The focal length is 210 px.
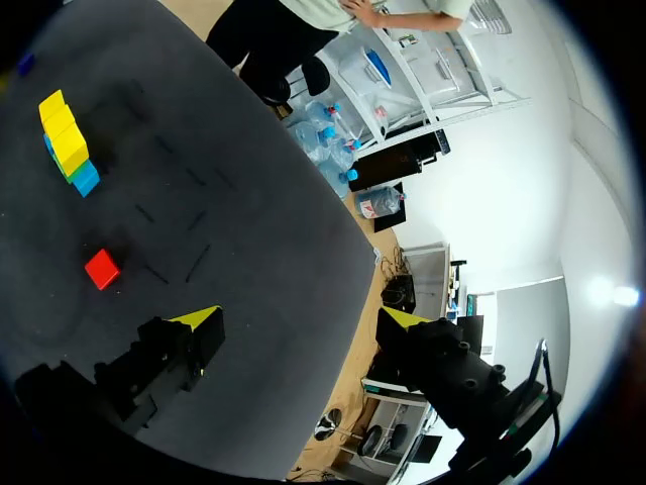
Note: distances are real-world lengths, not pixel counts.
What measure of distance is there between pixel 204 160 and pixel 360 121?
157.1 cm

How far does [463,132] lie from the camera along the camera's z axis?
4.209 feet

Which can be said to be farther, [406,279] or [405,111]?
[406,279]

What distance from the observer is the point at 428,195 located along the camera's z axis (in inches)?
73.33

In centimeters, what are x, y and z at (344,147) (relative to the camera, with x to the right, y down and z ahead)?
(22.2, -54.2, 122.3)

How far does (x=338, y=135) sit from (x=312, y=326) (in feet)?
3.86

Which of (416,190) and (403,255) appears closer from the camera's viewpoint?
(416,190)

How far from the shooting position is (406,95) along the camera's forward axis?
1.31 metres

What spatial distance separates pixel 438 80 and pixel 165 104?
132.8cm

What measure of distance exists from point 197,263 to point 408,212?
2.25 metres

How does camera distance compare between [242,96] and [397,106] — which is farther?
[397,106]

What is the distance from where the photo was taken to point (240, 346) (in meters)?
0.26

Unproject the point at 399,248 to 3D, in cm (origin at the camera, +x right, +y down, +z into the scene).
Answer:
(111.3, 15.8, 245.8)

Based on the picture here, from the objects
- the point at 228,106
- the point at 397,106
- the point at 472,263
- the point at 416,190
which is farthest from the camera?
the point at 472,263

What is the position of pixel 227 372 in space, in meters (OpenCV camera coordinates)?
(-0.111, 0.189, 0.235)

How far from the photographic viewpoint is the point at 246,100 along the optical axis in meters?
0.33

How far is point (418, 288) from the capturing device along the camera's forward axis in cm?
258.5

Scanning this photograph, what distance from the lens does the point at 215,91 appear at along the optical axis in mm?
280

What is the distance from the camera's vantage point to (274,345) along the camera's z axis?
0.30 m

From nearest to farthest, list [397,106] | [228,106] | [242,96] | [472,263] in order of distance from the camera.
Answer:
[228,106]
[242,96]
[397,106]
[472,263]

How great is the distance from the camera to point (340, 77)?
1059 millimetres

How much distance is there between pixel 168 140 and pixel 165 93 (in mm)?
91

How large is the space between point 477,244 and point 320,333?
2.40 meters
